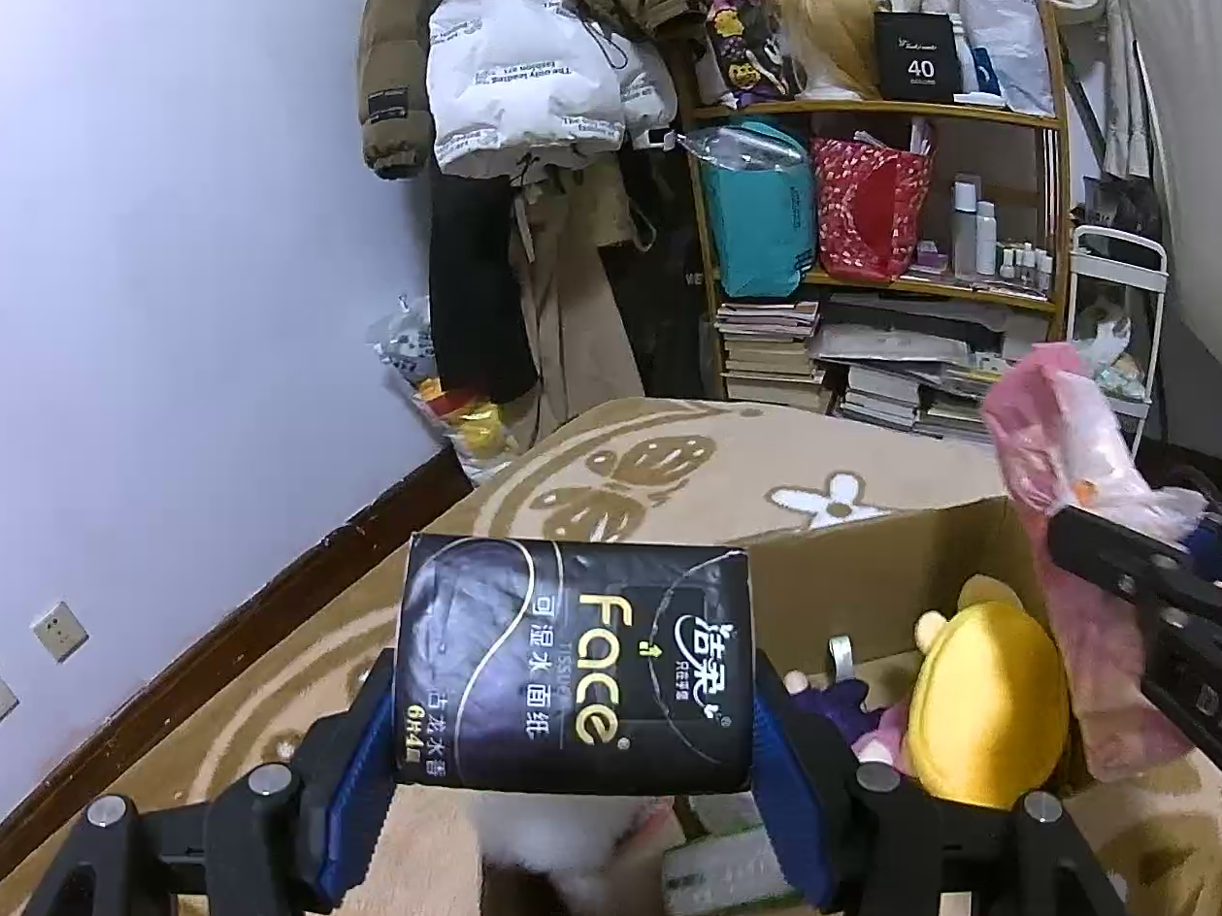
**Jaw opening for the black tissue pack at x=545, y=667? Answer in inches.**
1.7

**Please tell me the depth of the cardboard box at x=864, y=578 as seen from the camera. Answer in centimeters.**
24.7

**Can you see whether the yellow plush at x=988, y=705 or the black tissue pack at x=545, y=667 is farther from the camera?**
yellow plush

